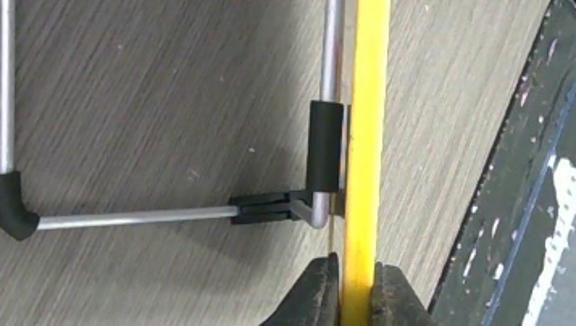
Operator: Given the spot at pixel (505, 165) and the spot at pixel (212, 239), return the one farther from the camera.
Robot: The spot at pixel (505, 165) is more distant.
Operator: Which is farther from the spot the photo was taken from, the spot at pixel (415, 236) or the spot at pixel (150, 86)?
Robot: I think the spot at pixel (415, 236).
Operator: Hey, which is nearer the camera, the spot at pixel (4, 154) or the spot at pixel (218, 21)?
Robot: I'd say the spot at pixel (4, 154).
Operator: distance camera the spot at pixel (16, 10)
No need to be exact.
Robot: Depth: 26 cm.
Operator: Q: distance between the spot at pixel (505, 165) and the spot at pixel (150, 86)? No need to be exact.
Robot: Roughly 27 cm in a straight line.
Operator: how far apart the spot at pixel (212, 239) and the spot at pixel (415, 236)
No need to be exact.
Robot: Roughly 15 cm.
